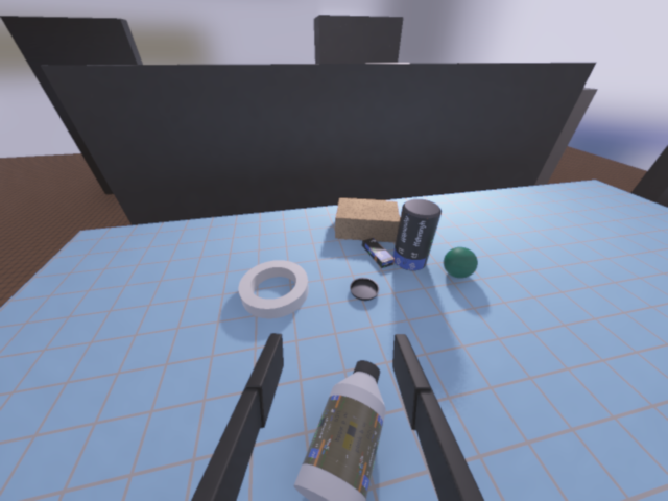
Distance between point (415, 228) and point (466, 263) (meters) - 0.107m
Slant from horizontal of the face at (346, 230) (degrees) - 90°
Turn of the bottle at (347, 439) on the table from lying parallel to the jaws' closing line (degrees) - 69°
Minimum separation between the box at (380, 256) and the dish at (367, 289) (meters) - 0.046m
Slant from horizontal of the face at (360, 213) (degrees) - 1°
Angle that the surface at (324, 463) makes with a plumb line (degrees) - 72°
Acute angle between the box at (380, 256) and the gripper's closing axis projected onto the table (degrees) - 65°
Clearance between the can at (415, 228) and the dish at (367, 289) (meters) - 0.070m
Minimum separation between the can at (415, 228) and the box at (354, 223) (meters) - 0.029m
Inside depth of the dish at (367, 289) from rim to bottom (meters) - 0.008m
